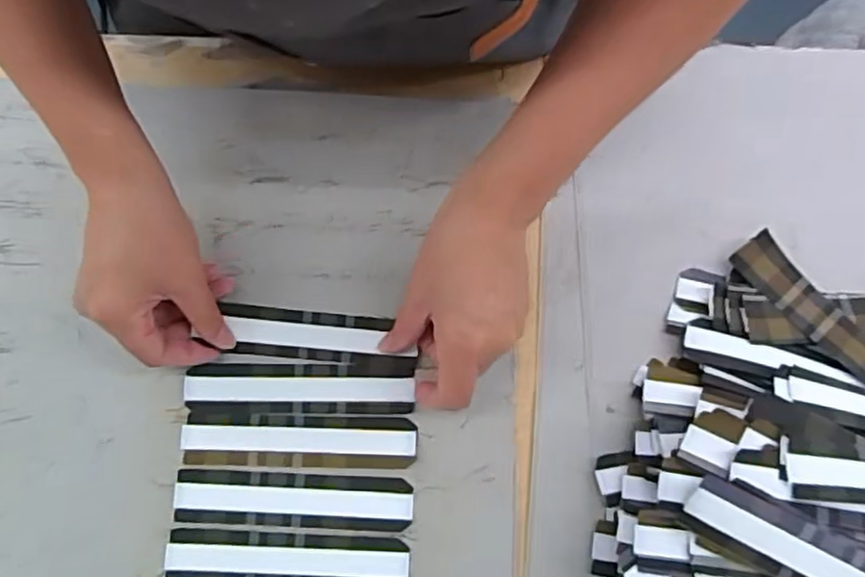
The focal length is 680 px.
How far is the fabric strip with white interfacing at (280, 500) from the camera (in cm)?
41.1
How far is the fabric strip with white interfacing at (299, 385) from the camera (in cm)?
42.4
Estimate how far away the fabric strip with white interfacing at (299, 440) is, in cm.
41.8
